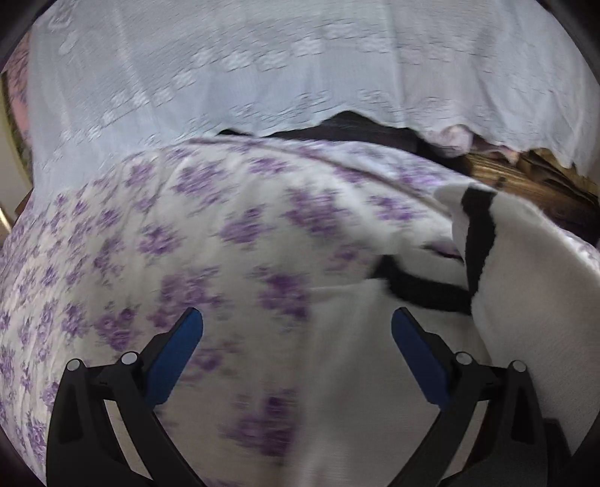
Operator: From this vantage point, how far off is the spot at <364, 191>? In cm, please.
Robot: 25.8 centimeters
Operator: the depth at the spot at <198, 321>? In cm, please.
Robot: 10.2 centimeters
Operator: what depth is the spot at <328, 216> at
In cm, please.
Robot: 23.1 centimeters
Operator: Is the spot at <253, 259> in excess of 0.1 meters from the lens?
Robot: Yes
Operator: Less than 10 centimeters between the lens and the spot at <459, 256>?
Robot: No
